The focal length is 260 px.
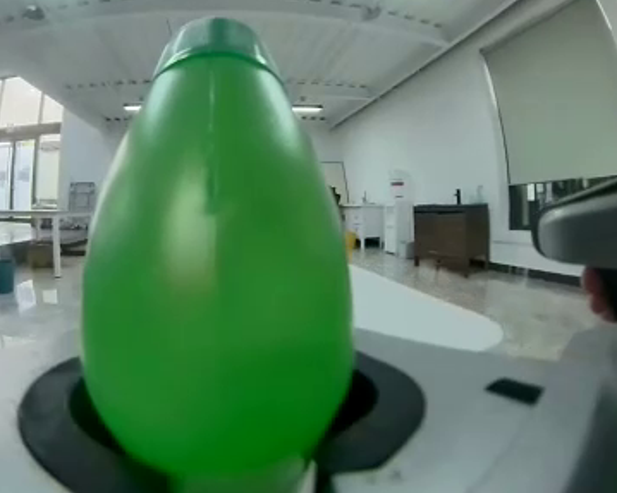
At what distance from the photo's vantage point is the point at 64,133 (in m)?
3.406

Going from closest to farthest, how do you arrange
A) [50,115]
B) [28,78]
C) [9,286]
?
[9,286] → [28,78] → [50,115]

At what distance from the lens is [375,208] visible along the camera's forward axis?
16.981 feet

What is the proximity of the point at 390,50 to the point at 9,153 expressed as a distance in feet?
25.971

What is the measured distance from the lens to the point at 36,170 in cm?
326.7

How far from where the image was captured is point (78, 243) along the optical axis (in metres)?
3.296

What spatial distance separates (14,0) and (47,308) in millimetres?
3175

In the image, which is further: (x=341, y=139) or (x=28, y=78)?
(x=341, y=139)

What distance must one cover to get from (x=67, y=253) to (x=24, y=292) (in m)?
2.008

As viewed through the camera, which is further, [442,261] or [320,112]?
[320,112]

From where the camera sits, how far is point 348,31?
9.043 feet

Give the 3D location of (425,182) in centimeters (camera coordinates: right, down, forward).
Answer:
(191.8, -94.1, 421.8)

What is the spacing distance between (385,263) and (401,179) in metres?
1.523

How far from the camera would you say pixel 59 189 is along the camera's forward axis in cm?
357.7

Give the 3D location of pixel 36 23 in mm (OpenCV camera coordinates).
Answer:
(-2654, -2258, 1016)

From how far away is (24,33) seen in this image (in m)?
1.003

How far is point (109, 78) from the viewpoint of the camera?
269.2 centimetres
